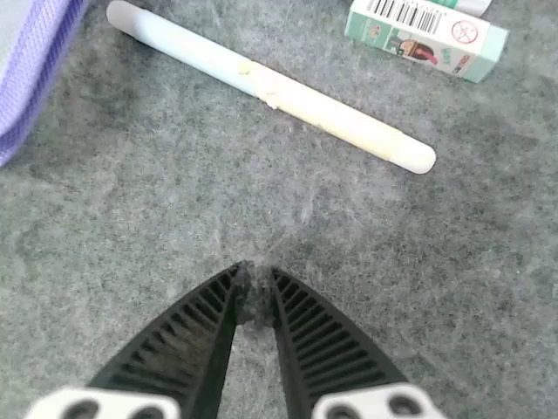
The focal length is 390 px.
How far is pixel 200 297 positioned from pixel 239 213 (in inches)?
1.89

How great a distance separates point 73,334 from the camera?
0.14 m

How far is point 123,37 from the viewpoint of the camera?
0.17m

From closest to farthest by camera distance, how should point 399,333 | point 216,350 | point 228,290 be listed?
point 216,350, point 228,290, point 399,333

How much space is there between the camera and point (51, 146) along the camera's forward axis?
0.507 ft

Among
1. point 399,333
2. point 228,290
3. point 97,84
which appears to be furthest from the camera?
point 97,84

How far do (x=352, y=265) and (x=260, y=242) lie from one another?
3.5 centimetres

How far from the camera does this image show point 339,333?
9.6cm

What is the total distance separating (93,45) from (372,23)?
0.12 metres

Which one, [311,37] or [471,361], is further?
[311,37]

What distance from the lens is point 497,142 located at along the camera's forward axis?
0.16 metres

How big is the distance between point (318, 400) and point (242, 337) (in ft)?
0.22

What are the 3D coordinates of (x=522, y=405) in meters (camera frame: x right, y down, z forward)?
(0.081, 0.067, 0.135)

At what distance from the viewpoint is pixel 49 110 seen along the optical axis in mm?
158

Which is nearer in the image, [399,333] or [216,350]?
[216,350]

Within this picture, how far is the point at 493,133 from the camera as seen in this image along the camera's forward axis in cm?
15.8

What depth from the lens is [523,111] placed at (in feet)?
0.53

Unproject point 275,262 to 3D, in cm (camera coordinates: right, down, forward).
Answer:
(-0.4, 1.9, 14.6)

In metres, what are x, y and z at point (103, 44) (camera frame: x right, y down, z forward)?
(-0.077, -0.070, 0.166)

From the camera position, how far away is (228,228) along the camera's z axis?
0.487 ft

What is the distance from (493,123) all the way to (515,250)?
5.2 cm

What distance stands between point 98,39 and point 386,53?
122 millimetres

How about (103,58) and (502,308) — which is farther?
(103,58)
